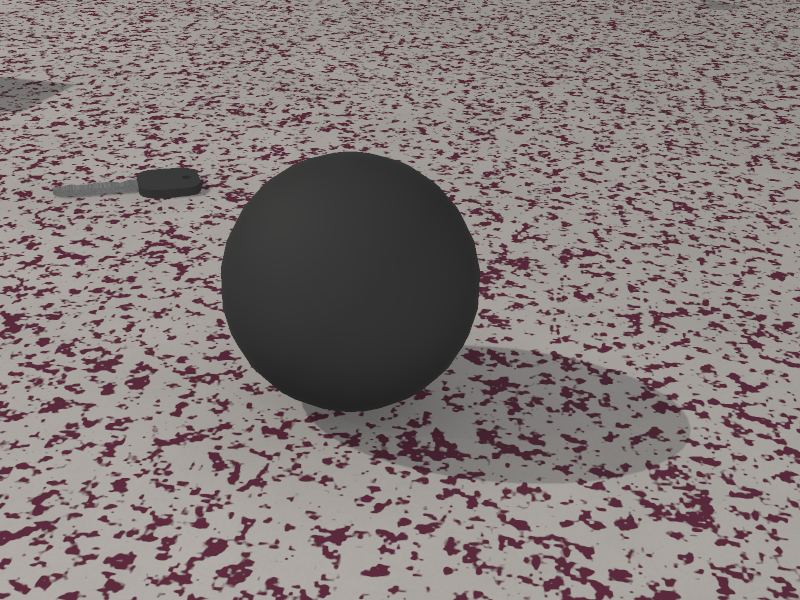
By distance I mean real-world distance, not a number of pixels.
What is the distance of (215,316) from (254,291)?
0.082 m

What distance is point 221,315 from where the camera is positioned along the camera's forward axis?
34.5 centimetres

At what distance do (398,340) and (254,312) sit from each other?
3.5 cm

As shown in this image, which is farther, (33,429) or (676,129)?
(676,129)

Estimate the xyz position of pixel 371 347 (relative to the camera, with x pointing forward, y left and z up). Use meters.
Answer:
(0.262, 0.007, -0.011)

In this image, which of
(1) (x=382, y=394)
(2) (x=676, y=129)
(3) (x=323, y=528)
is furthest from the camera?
(2) (x=676, y=129)

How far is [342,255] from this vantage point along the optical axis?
0.258 meters

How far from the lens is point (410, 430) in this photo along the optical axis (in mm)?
289

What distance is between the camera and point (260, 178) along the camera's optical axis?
1.494ft

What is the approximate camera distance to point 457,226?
0.276 m

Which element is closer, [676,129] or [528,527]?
[528,527]

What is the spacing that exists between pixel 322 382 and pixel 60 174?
0.231 metres

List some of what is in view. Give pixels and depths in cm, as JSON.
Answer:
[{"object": "ball", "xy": [350, 281], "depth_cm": 25.7}]

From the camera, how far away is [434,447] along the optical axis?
0.283 metres

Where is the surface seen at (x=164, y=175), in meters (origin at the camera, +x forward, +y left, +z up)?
(0.446, 0.093, 0.049)

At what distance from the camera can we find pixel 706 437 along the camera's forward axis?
29.0cm

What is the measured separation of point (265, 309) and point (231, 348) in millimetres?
66

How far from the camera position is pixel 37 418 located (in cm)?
29.0
